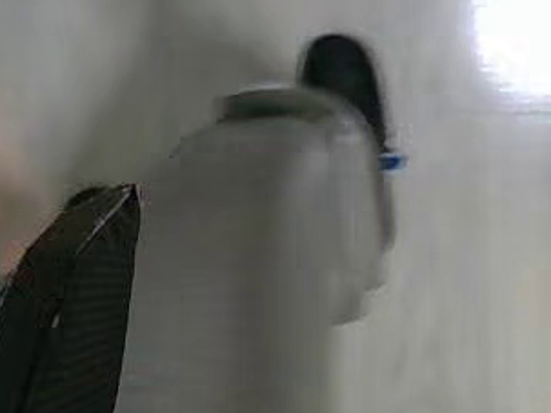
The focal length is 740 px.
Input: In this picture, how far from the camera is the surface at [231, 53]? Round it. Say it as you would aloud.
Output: Sixty-two centimetres.
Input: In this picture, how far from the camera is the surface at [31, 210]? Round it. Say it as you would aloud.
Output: Sixty-nine centimetres.
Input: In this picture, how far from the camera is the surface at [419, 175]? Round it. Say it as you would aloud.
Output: Sixty-two centimetres.
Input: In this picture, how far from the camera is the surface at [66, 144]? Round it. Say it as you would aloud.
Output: Sixty-seven centimetres.
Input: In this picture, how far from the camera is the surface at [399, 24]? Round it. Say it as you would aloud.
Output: Fifty-nine centimetres.
